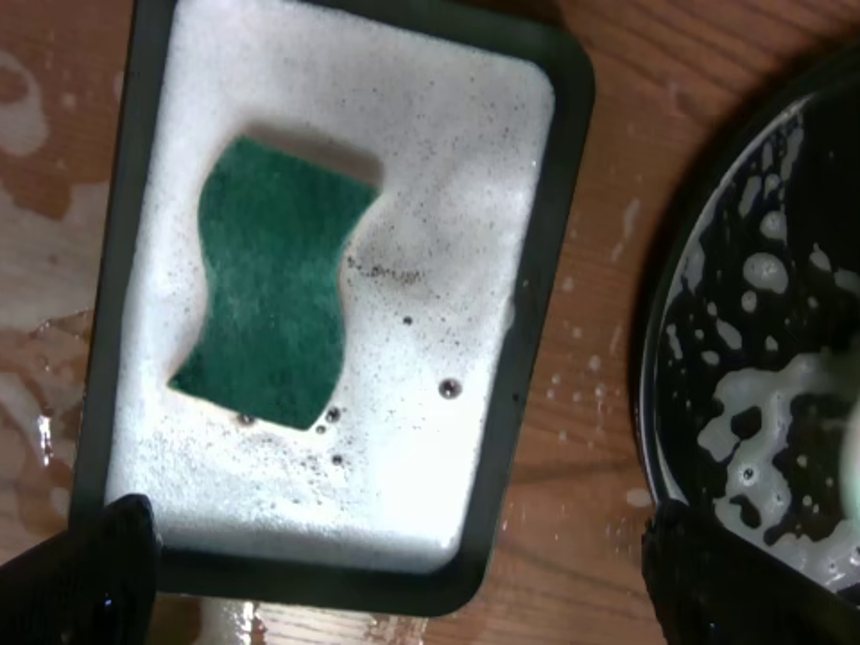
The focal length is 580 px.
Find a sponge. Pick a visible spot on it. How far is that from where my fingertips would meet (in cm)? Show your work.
Where the fingertips would meet: pixel (396, 529), depth: about 9.5 cm
Sponge: pixel (273, 285), depth: about 26.2 cm
Forward = object depth - fingertip depth = 26.2 - 9.5 = 16.7 cm
Right of the fingertips: about -5.7 cm
Down from the fingertips: about -5.1 cm
Straight-line distance = sqrt(forward^2 + right^2 + down^2) = sqrt(16.7^2 + (-5.7)^2 + (-5.1)^2) = 18.4 cm
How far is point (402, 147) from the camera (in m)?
0.270
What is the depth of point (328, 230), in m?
0.262
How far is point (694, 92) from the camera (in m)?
0.293
